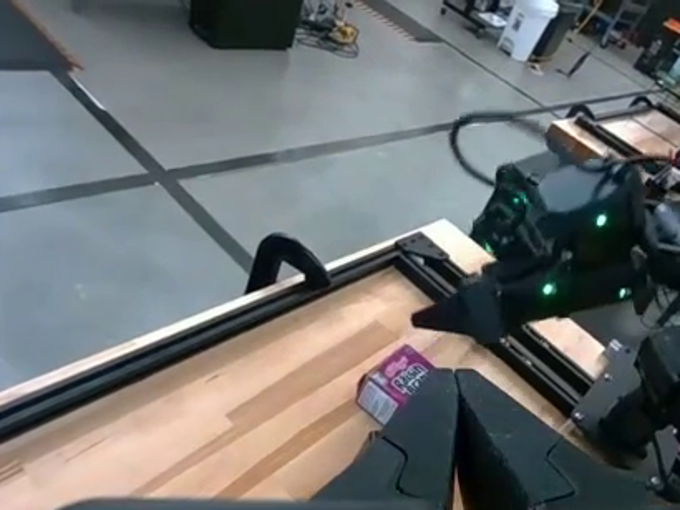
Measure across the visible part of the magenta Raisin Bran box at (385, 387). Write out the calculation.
Physical size ≈ 8.2 cm
Opposite edges: (364, 410), (419, 352)
Size in pixels = √((419 − 364)² + (410 − 352)²) = 80 px
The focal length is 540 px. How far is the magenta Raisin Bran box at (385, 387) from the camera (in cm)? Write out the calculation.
Distance = focal length × physical size / size in pixels = 540 × 8.2 / 80 = 55.4 cm
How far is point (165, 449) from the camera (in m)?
0.44
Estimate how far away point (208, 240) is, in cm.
192.5
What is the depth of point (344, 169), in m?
2.66
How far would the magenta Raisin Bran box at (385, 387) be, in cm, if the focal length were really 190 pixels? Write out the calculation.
Distance = focal length × physical size / size in pixels = 190 × 8.2 / 80 = 19.5 cm
